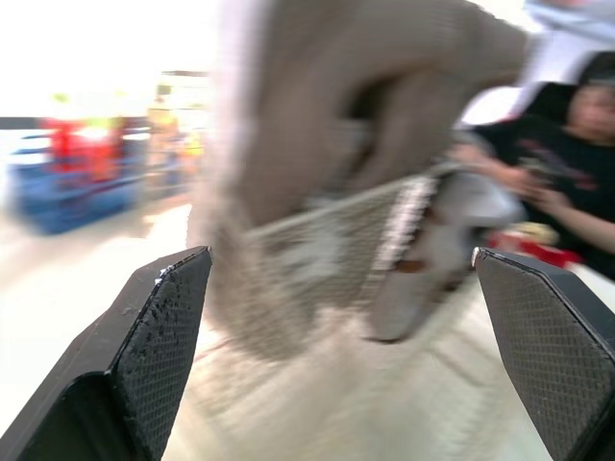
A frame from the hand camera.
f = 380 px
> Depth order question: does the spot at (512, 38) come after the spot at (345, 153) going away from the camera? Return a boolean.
true
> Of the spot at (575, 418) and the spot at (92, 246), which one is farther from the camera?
the spot at (92, 246)
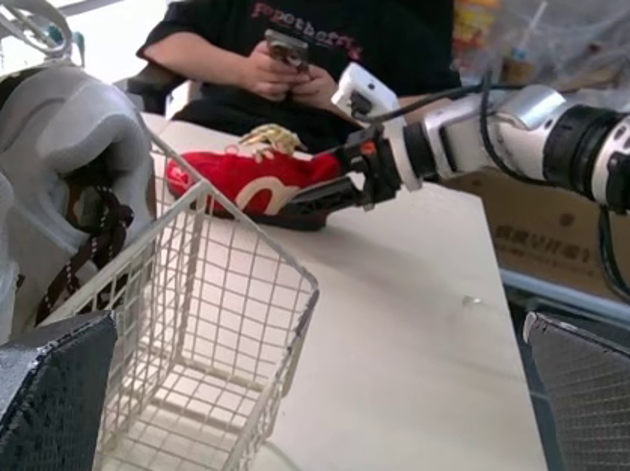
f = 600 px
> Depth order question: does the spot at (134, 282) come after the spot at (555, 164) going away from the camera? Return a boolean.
false
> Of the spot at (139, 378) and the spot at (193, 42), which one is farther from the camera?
the spot at (193, 42)
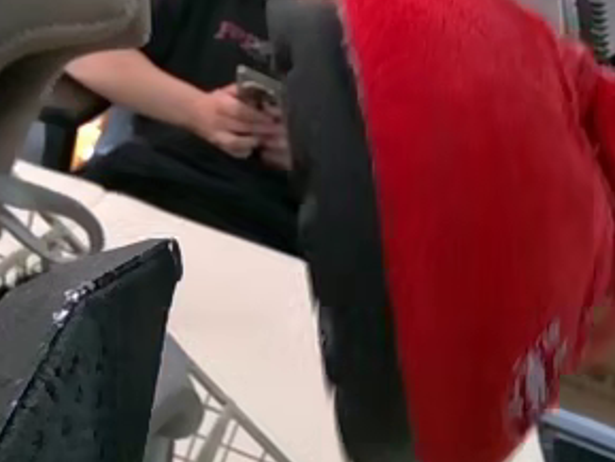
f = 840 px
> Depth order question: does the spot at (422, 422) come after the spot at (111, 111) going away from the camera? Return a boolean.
false
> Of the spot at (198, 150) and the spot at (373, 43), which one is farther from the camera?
the spot at (198, 150)
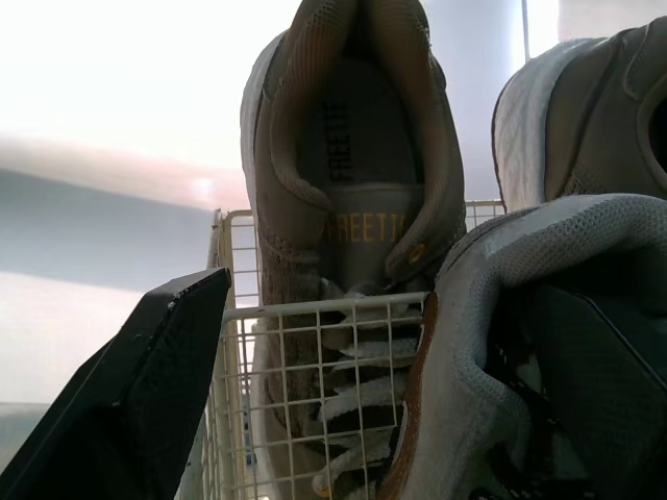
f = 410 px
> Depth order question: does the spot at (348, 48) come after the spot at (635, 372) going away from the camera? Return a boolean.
true
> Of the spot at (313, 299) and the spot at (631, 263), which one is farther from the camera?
the spot at (313, 299)
